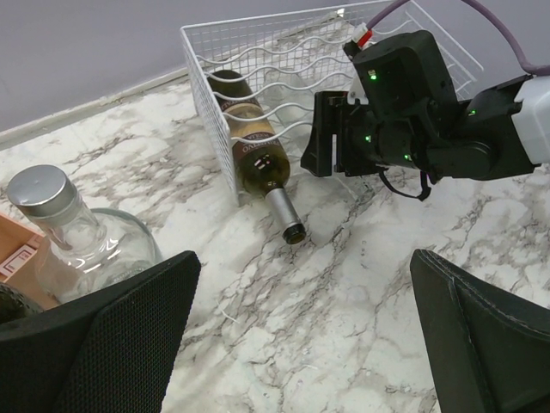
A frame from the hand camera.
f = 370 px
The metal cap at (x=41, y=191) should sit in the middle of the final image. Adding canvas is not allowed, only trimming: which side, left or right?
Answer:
right
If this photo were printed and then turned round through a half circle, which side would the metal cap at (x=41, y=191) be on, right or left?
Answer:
right
